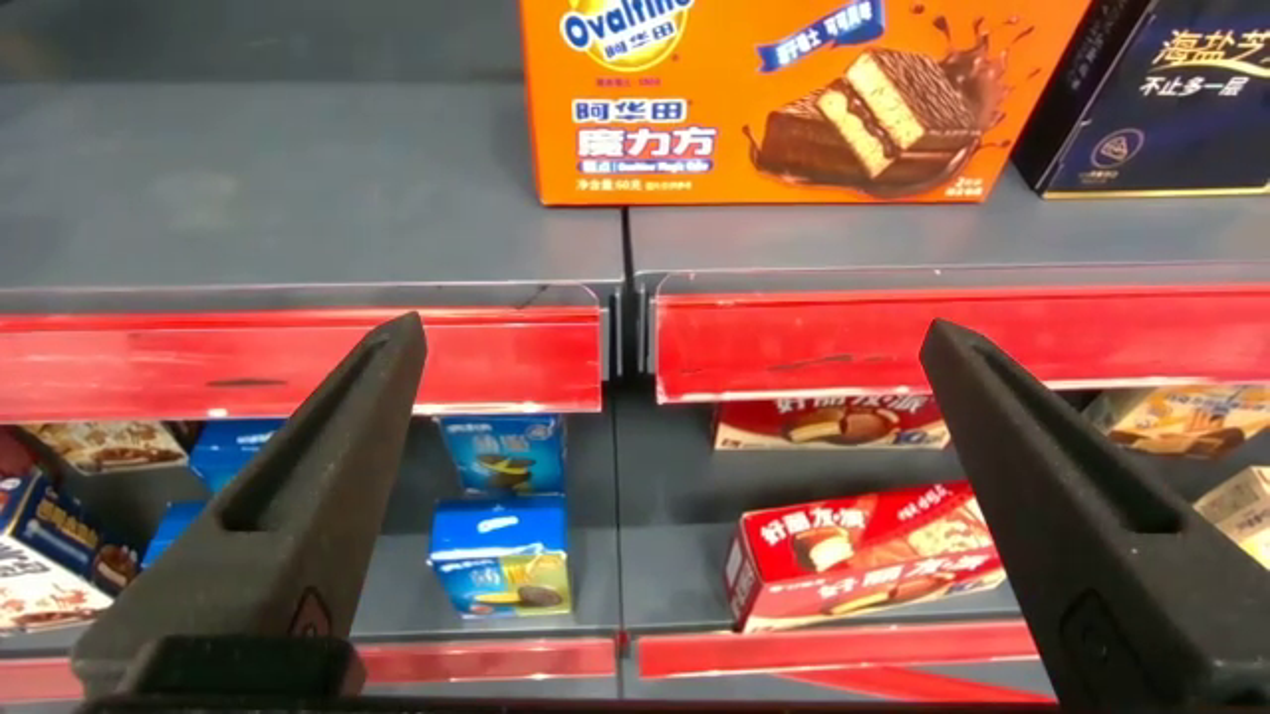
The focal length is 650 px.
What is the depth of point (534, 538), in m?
0.460
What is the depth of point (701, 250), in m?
0.240
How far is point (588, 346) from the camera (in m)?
0.236
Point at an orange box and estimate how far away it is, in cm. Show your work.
Pixel: (794, 98)
Edge pixels: (526, 103), (1034, 103)
Span in pixels = 1034 − 526 = 508 px
Physical span ≈ 17.4 cm
Depth = focal length × physical span ÷ span in pixels = 650 × 17.4 ÷ 508 = 22.3 cm
